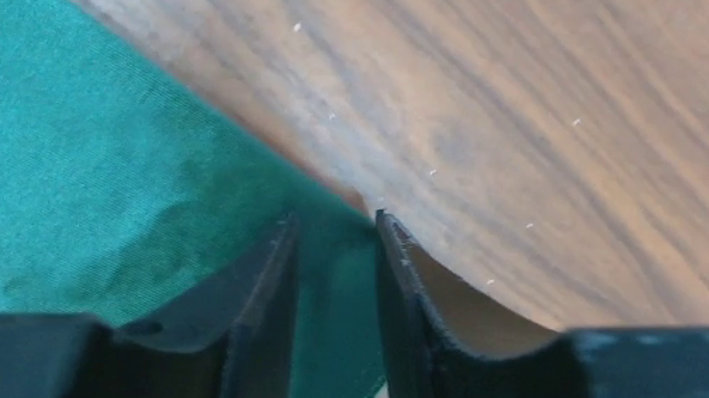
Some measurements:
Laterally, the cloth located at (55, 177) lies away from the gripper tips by 6.9 cm left.
